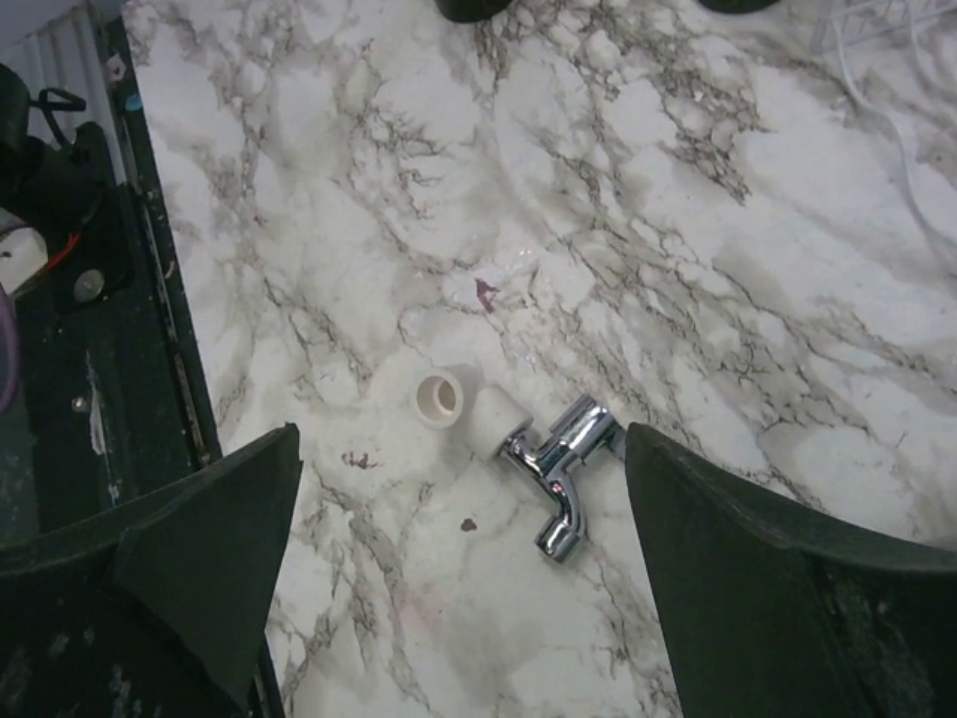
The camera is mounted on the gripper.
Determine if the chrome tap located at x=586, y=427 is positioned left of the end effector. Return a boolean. False
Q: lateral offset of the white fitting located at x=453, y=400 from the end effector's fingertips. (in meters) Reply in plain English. The left/right gap between the gripper fingers and the white fitting located at x=453, y=400 measures 0.010 m left.
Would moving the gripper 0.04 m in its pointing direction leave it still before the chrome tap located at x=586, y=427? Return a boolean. True
